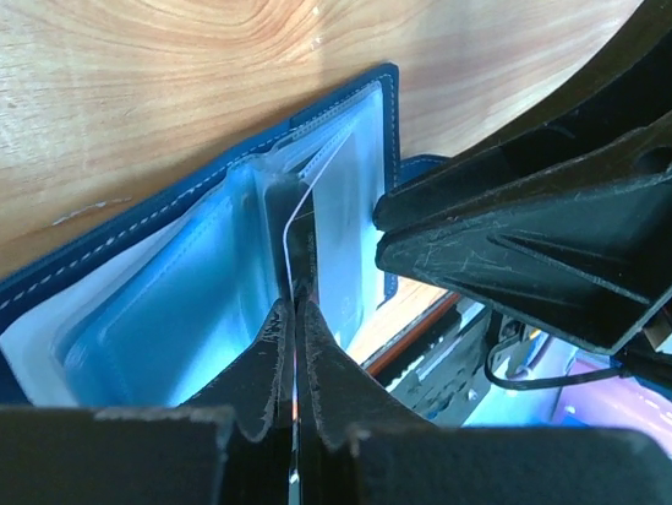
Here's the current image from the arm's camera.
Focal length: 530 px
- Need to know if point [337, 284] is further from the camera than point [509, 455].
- Yes.
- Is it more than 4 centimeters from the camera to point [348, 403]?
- Yes.
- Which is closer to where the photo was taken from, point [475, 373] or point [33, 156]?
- Point [33, 156].
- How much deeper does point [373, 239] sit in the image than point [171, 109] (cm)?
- 7.9 centimeters.
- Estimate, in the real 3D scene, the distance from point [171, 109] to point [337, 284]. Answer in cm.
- 8.3 centimeters.
